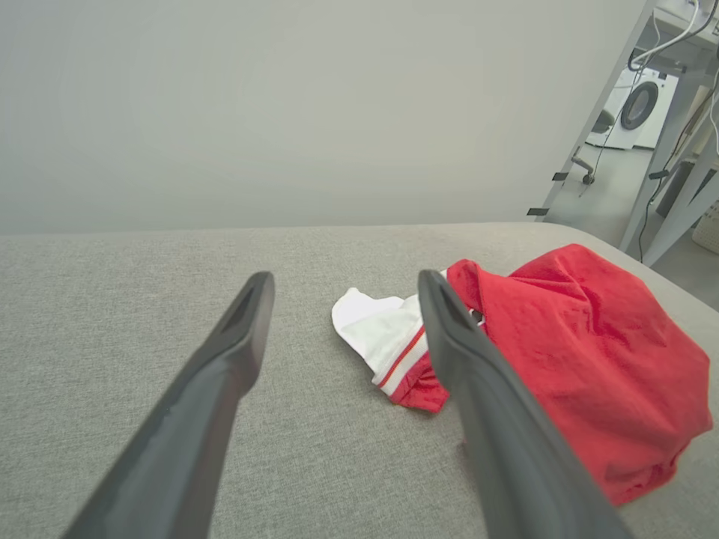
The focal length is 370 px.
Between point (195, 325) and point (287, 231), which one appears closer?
point (195, 325)

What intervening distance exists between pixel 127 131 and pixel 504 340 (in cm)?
55.2

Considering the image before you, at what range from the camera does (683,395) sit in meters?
0.227

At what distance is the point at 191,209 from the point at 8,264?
0.330 metres

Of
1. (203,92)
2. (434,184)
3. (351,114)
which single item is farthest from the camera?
(434,184)

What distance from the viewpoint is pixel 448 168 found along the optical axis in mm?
732

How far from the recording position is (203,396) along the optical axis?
6.6 centimetres

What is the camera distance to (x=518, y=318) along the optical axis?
0.246 metres

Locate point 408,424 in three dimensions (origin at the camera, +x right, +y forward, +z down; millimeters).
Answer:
(31, 243, 101)

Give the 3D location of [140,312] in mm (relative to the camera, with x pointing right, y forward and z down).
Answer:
(-166, 265, 33)

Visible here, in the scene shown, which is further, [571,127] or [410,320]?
[571,127]

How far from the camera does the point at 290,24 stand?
19.21 inches

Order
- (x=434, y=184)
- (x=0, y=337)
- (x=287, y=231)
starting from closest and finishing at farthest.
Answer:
(x=0, y=337) → (x=287, y=231) → (x=434, y=184)

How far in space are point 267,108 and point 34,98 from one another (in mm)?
309

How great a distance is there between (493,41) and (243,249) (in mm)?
551

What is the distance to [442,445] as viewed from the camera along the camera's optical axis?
237 millimetres

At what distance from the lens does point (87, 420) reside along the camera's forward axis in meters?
0.195

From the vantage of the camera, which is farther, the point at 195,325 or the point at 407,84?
the point at 407,84

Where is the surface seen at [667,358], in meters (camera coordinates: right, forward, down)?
(0.193, 0.240, 0.056)

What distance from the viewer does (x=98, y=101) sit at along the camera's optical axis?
45.8cm

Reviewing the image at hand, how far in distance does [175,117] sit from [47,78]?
16.1 cm

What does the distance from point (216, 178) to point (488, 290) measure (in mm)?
485

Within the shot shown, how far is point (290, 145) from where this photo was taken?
59.1cm
